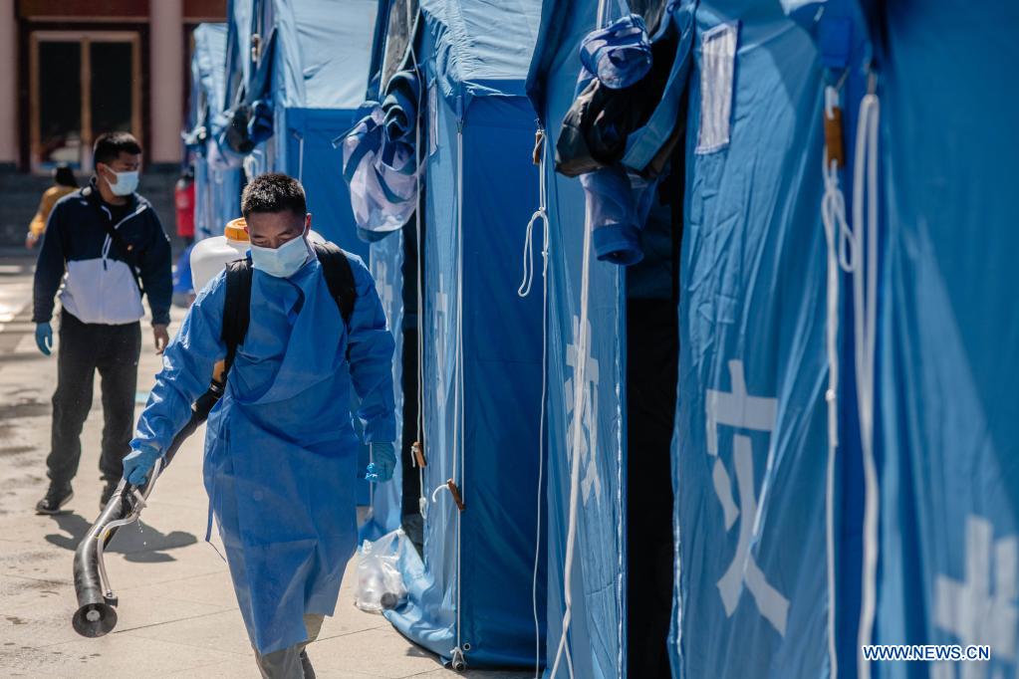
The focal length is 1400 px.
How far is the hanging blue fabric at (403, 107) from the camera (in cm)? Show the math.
Edge pixels: (404, 69), (396, 142)
Actual size: about 31.5 cm
Apparent size = sqrt((404 - 396)^2 + (142 - 69)^2) = 73 px
Distance from the camera = focal length * actual size / apparent size = 1400 * 31.5 / 73 = 604.1 cm
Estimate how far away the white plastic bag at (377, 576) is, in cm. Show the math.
Edge pixels: (380, 537), (380, 614)
Actual size: about 33.8 cm
Apparent size = 614 - 537 = 77 px
Distance from the camera = focal length * actual size / apparent size = 1400 * 33.8 / 77 = 614.5 cm
